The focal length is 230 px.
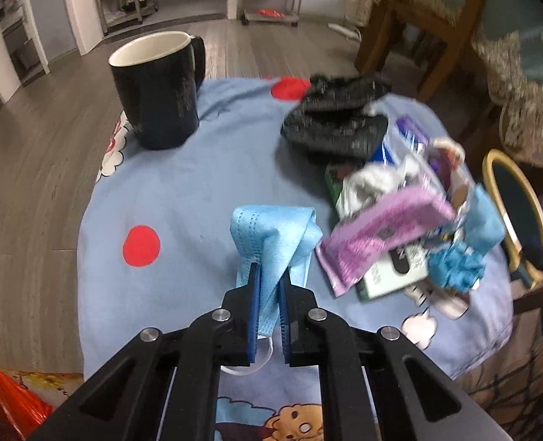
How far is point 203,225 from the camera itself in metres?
0.19

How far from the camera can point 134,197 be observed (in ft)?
0.64

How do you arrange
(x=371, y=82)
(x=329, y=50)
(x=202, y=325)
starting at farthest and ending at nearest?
(x=329, y=50)
(x=371, y=82)
(x=202, y=325)

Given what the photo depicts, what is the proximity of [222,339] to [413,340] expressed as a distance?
0.19m

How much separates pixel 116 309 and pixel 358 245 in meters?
0.20

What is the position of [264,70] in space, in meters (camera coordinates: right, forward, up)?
(-0.024, 0.739, 0.565)

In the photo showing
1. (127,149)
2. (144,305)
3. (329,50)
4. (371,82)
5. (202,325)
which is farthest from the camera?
(329,50)

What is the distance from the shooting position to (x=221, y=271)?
0.18m

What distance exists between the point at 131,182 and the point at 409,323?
302 mm

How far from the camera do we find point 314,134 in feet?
0.64

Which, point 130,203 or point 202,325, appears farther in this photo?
point 130,203

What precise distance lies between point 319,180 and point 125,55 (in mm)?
239

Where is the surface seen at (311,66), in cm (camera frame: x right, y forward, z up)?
(16.4, 78.8, 63.1)

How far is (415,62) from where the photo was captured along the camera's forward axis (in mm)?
1069

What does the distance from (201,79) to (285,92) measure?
114 mm

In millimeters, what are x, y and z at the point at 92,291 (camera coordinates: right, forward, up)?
(-158, 152, -64)

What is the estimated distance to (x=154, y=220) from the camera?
188 millimetres

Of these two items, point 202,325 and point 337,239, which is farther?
point 337,239

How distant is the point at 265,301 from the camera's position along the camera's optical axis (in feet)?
0.36

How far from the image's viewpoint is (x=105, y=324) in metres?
0.14

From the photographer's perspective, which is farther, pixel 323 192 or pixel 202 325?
pixel 323 192

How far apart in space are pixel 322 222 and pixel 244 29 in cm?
132.5

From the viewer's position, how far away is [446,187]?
169 mm
